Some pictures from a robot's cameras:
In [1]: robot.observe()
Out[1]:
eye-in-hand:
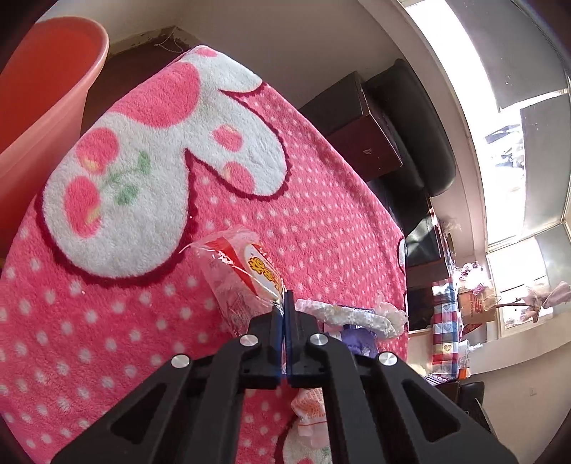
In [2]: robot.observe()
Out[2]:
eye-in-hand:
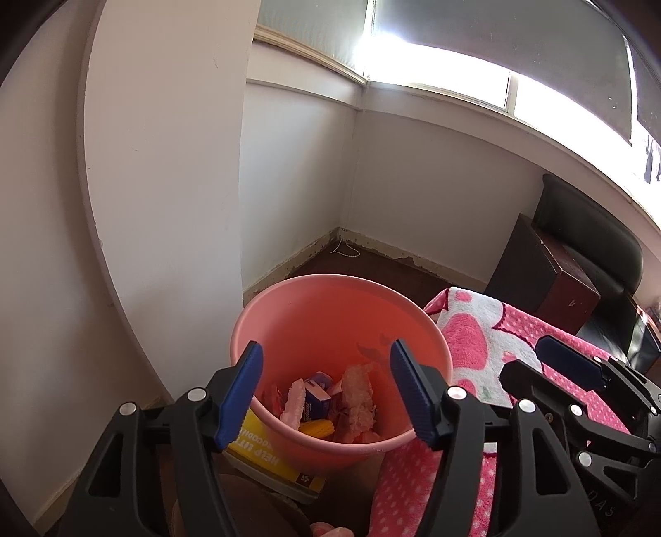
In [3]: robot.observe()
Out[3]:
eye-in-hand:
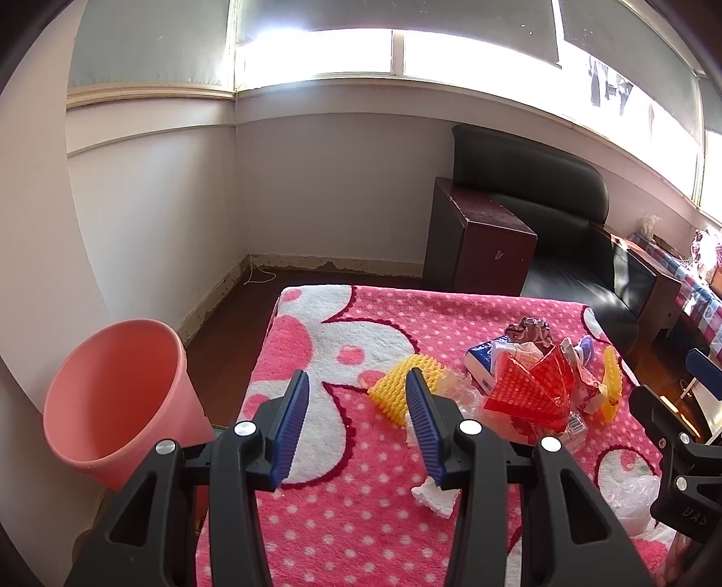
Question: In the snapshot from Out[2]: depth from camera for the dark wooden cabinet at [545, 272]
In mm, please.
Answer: around 552 mm

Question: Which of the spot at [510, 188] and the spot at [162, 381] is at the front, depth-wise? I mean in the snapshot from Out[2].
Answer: the spot at [162, 381]

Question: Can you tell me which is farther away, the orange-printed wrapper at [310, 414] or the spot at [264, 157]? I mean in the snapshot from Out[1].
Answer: the spot at [264, 157]

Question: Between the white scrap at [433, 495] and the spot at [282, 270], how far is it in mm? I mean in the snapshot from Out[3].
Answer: around 1451 mm

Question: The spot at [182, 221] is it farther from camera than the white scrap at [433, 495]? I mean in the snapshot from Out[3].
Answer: yep

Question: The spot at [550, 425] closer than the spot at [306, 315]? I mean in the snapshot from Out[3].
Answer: yep

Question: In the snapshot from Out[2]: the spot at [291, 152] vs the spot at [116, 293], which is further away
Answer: the spot at [291, 152]

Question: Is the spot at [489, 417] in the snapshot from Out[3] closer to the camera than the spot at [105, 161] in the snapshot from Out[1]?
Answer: nope

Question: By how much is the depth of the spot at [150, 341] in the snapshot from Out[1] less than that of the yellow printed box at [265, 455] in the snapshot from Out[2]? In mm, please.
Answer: 225 mm

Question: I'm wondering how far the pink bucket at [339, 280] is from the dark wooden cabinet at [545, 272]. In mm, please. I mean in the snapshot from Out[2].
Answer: around 668 mm

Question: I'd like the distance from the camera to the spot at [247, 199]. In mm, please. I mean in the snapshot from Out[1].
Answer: around 181 mm

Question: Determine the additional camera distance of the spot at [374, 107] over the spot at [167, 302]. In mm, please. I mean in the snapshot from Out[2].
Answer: around 701 mm

